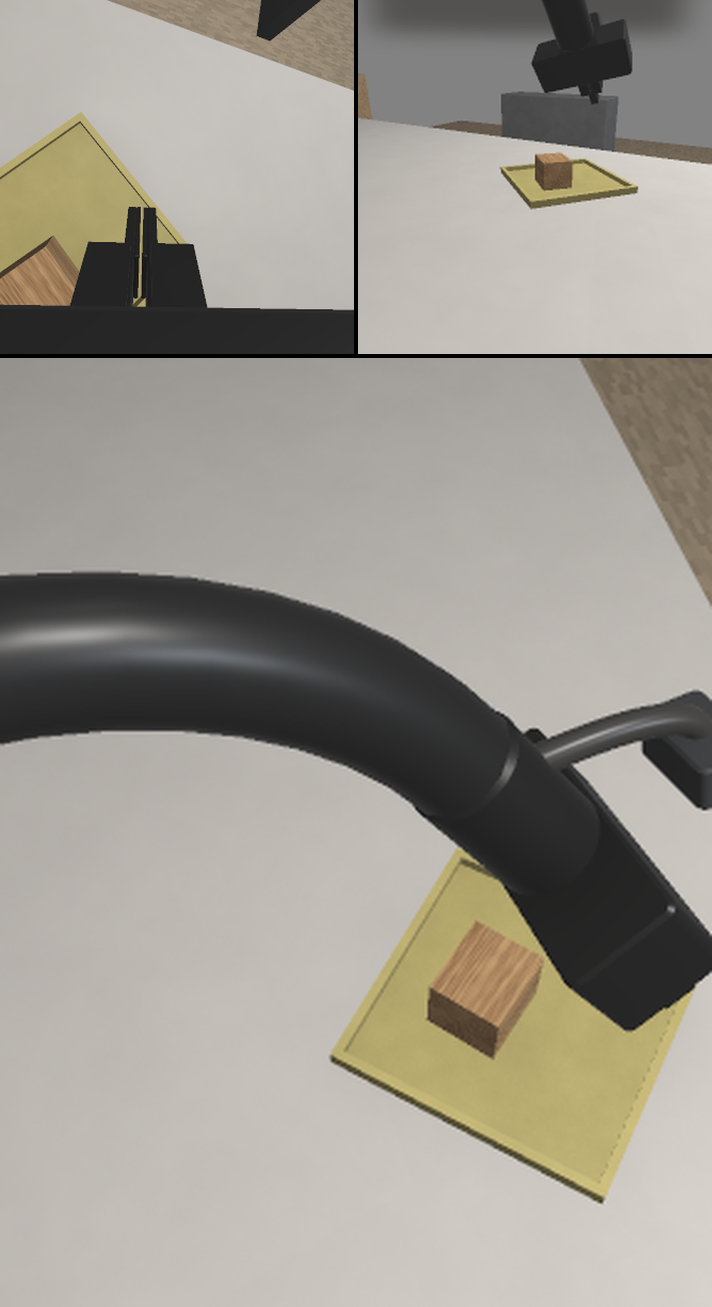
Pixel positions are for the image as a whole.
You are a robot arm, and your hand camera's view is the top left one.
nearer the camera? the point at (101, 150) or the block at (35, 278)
block at (35, 278)
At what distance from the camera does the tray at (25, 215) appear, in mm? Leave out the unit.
197
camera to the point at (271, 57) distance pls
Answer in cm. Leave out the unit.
144.5
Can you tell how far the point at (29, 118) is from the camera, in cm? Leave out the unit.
20.3
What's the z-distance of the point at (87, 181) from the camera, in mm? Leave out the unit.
216
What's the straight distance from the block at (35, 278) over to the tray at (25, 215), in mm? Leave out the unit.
61
